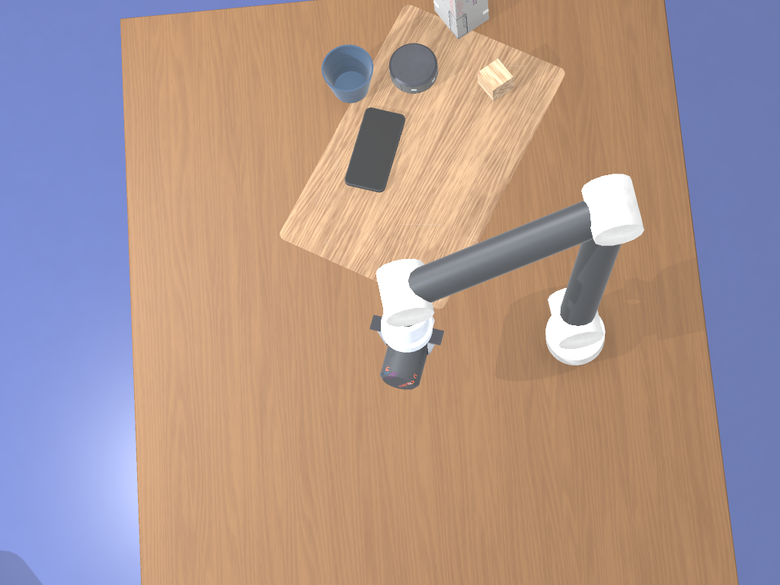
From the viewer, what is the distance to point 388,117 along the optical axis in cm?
416.9

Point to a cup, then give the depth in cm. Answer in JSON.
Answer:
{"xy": [348, 72], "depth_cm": 420.9}

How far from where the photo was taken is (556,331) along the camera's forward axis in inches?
153.76

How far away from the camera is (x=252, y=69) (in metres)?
4.23

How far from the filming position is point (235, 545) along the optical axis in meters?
3.93

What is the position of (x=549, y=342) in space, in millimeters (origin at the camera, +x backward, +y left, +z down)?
(-3980, -266, 83)

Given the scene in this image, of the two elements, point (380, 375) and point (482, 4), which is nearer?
point (380, 375)

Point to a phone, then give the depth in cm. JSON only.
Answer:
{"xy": [375, 149], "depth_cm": 415.0}

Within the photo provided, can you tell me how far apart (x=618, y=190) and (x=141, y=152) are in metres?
1.05

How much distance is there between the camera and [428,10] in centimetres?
424.6

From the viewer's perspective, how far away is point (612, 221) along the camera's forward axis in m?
3.46

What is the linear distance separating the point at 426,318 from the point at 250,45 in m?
0.80

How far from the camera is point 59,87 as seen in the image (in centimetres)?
503.8

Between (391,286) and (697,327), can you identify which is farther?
(697,327)

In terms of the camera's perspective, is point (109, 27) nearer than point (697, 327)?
No

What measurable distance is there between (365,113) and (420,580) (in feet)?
2.75

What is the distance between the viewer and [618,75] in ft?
13.71

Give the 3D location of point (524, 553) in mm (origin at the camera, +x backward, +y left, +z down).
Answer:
(-3892, -220, 426)

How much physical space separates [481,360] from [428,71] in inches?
20.86
